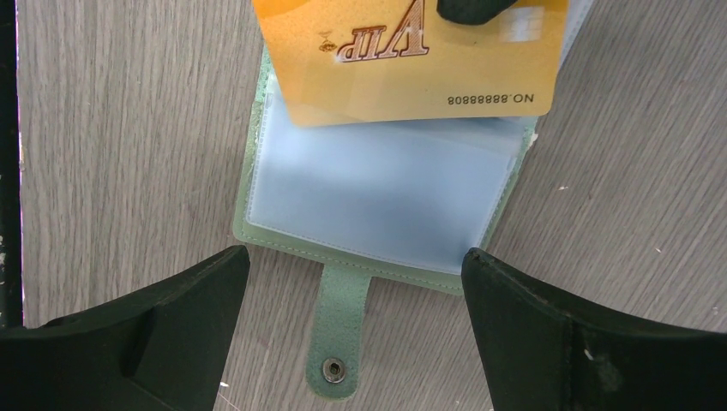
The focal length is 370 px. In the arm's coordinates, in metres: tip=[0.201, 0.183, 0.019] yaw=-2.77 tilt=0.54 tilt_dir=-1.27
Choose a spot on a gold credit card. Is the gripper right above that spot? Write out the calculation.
Gold credit card: at (377, 62)
Going straight down, the gripper lands at: (351, 254)
Gap right in the image ≈ 0.009 m
Gap up in the image ≈ 0.072 m
Image right, in the arm's axes = (cos(yaw), sin(yaw)) = (cos(-2.77), sin(-2.77)) = (-0.932, -0.363)
Image up, in the arm's axes = (-sin(yaw), cos(yaw)) = (0.363, -0.932)
Move = gap right · image right + gap up · image up = 0.009 · (-0.932, -0.363) + 0.072 · (0.363, -0.932) = (0.018, -0.070) m
Target = tip + move = (0.201, 0.183) + (0.018, -0.070) = (0.219, 0.113) m
Distance to move = √(0.018² + (-0.070)²) = 0.072 m
Lined up (within 0.02 m)? 0.072 ≥ 0.02, so no
